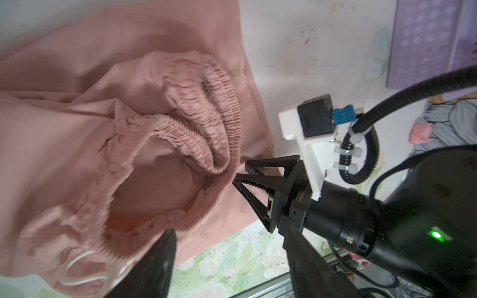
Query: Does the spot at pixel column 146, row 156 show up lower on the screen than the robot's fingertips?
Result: no
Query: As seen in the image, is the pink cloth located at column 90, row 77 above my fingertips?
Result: yes
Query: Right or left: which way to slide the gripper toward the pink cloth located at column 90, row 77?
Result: left
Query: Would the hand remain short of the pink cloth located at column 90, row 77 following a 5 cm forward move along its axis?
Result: yes
